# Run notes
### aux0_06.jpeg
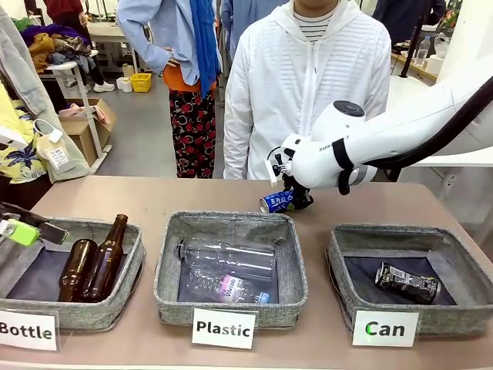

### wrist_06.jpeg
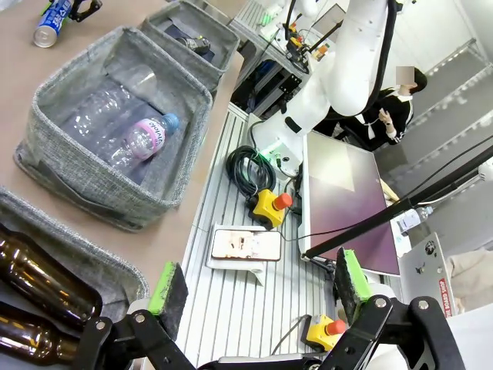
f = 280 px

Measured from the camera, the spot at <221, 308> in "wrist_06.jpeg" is 21.7 inches away.
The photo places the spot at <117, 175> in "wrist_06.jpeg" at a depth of 10.8 inches.
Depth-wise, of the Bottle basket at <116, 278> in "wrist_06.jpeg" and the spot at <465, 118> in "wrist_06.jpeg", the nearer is the Bottle basket at <116, 278> in "wrist_06.jpeg".
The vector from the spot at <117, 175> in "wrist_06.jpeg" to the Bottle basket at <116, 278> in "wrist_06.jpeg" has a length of 4.7 inches.
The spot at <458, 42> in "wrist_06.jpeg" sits 88.9 inches from the camera.
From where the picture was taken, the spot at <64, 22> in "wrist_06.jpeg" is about 17.2 inches away.
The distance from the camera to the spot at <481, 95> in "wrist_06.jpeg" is 79.9 inches.
